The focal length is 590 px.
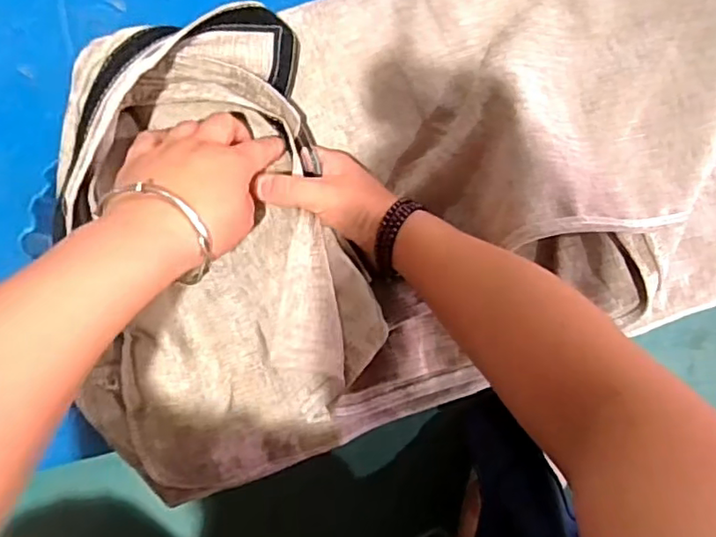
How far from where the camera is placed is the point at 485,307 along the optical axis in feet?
1.063

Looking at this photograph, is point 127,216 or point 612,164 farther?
point 612,164

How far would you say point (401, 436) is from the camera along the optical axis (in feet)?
2.026

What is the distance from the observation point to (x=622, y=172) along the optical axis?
0.409 m

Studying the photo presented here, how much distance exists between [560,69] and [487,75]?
0.062m

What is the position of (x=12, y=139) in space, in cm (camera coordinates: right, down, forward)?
(-28.3, -10.9, 54.3)

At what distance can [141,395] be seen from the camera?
0.472m

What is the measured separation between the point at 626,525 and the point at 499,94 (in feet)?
0.988

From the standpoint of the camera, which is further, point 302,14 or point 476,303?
point 302,14

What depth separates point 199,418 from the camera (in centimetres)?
47.0

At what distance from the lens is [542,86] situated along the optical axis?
418 millimetres

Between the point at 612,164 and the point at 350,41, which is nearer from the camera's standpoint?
the point at 612,164

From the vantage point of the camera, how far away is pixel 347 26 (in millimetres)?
462

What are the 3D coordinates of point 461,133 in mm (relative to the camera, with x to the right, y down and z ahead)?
(80, -103, 435)

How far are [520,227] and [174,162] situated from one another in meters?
0.225

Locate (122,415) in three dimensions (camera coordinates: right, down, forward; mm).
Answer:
(-171, 109, 477)

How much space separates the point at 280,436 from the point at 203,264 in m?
0.181

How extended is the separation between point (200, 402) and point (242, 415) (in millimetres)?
33

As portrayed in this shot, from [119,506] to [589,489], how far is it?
57.4 centimetres

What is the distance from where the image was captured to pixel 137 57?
42.0 centimetres

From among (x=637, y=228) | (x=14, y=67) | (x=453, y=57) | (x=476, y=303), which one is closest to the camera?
(x=476, y=303)

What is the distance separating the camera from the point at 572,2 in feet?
1.463

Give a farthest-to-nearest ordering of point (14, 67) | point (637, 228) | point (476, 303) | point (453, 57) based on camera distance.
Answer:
1. point (14, 67)
2. point (453, 57)
3. point (637, 228)
4. point (476, 303)
